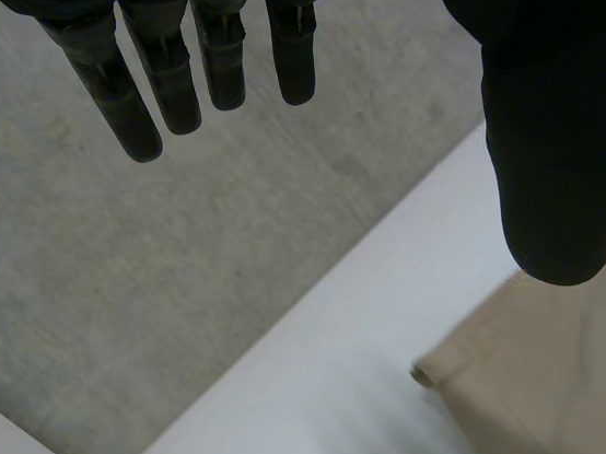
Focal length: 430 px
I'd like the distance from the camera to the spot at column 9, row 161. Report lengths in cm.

55.5

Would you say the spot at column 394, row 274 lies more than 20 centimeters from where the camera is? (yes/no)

Yes

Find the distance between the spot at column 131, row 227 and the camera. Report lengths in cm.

60.5

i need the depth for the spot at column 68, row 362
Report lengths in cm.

59.5

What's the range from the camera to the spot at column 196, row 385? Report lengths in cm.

64.7

